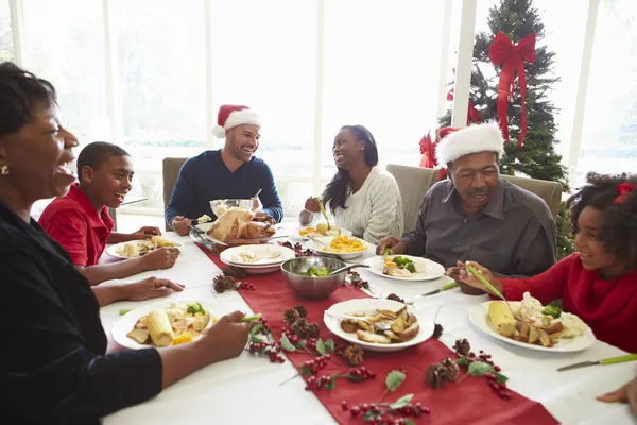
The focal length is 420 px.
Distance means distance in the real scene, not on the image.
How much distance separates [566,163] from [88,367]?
225 inches

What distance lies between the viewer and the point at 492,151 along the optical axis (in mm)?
2068

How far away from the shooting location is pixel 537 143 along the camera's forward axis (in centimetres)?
357

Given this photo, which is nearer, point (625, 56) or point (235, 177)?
point (235, 177)

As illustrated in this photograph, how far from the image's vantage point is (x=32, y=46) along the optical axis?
21.2 feet

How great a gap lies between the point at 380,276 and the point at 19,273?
131cm

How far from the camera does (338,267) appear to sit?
1628 mm

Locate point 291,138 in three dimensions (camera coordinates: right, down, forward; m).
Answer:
(-0.40, -1.08, 6.11)

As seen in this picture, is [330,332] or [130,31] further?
[130,31]

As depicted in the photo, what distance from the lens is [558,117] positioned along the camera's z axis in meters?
5.03

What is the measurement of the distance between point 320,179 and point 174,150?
7.80ft

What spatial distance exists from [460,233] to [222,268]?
1.20 m

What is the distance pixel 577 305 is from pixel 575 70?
14.6ft

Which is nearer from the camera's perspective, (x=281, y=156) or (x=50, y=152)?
(x=50, y=152)

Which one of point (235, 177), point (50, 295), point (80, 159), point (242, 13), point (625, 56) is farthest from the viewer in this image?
point (242, 13)

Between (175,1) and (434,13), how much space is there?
3.64m

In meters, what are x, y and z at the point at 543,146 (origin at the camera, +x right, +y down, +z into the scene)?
(1.92, -0.57, 3.57)

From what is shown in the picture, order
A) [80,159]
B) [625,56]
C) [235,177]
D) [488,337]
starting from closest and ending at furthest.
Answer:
[488,337]
[80,159]
[235,177]
[625,56]

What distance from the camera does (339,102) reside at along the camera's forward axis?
5.82 meters

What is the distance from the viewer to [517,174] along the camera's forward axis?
374 centimetres

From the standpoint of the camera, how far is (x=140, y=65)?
249 inches

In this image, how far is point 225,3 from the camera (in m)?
5.81

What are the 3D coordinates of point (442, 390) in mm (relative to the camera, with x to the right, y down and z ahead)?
(291, 419, 983)
